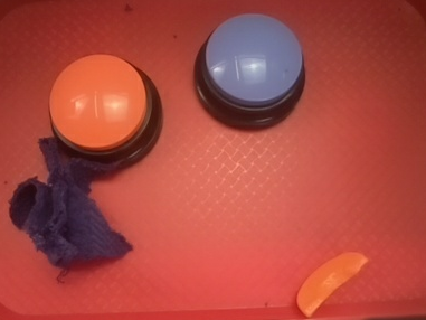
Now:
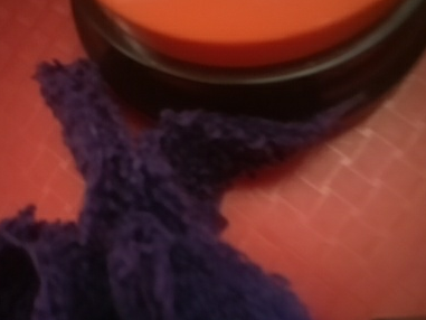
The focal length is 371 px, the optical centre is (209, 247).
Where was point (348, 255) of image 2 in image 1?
[127, 205]
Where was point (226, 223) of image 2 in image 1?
[90, 190]
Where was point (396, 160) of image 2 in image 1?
[145, 179]
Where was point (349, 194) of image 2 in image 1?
[130, 187]
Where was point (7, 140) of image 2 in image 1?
[22, 156]
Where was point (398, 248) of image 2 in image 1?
[142, 205]
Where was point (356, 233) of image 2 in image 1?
[130, 199]
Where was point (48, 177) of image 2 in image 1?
[36, 170]
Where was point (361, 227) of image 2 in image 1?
[132, 198]
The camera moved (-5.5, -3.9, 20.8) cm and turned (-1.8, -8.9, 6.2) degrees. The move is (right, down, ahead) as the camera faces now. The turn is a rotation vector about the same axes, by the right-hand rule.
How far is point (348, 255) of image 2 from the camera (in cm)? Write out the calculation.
Same point in image 1: (127, 205)
Lens distortion: small
With the camera's turn undone = (127, 205) rotated by (1.8, 8.9, -6.2) degrees = (181, 200)
Shift in x = 181 − 348 = -167 px
Pixels from centre = 181 − 209 = -28 px
Depth = (focal length × move right − pixels from centre × move ahead) ÷ shift = (371 × (-5.5) − (-28) × 20.8) ÷ (-167) = (-2040.5 − (-582.4)) ÷ (-167) = -1458.1 ÷ (-167) = 8.7 cm
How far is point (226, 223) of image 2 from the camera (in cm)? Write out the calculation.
Same point in image 1: (90, 190)
Lens distortion: small
With the camera's turn undone = (90, 190) rotated by (1.8, 8.9, -6.2) degrees = (145, 190)
Shift in x = 145 − 226 = -81 px
Pixels from centre = 145 − 209 = -64 px
Depth = (focal length × move right − pixels from centre × move ahead) ÷ shift = (371 × (-5.5) − (-64) × 20.8) ÷ (-81) = (-2040.5 − (-1331.2)) ÷ (-81) = -709.3 ÷ (-81) = 8.8 cm
